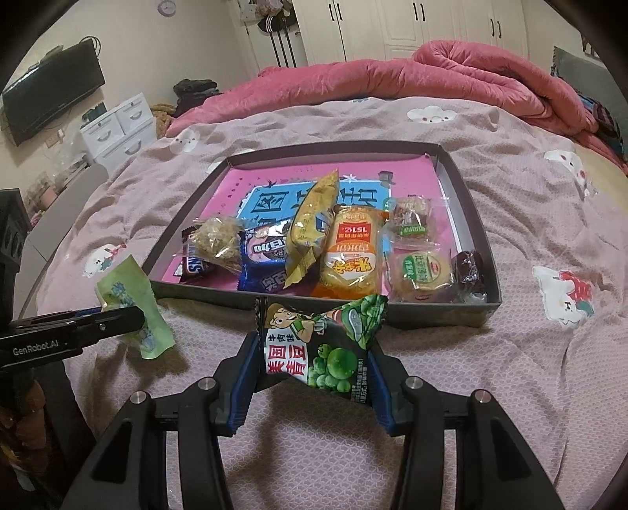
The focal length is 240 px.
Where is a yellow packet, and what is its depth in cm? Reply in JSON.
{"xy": [314, 228], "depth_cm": 15.7}
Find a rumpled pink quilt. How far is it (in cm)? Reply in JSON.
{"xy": [393, 79], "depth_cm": 47.6}
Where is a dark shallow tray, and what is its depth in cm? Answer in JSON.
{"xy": [451, 314], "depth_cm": 12.6}
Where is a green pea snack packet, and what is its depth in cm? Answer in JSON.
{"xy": [322, 345], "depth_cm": 9.8}
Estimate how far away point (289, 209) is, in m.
0.247
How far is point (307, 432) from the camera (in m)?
0.121
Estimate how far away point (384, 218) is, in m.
0.190
